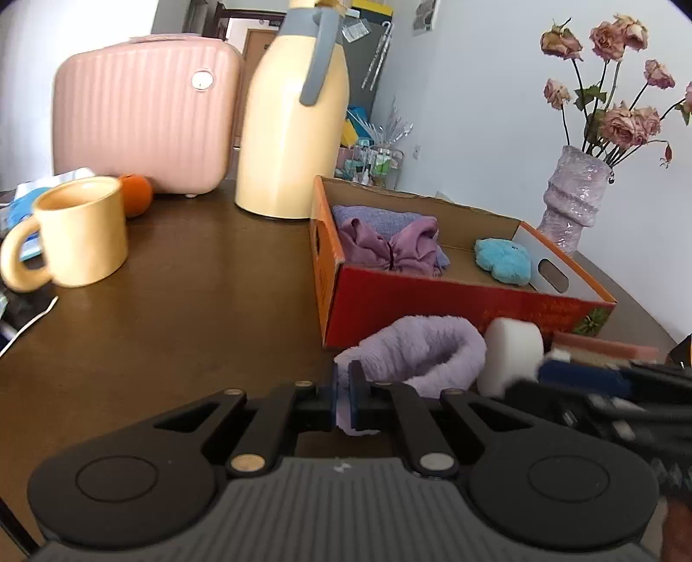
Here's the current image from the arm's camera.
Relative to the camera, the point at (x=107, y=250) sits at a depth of 23.9 centimetres.
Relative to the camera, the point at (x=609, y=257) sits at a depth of 63.6 centimetres.
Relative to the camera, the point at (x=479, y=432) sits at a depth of 6.7 centimetres.
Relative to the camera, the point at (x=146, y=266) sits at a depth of 27.5 centimetres.
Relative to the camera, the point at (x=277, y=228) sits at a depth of 39.7 centimetres.
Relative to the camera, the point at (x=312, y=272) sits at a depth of 32.7 centimetres.
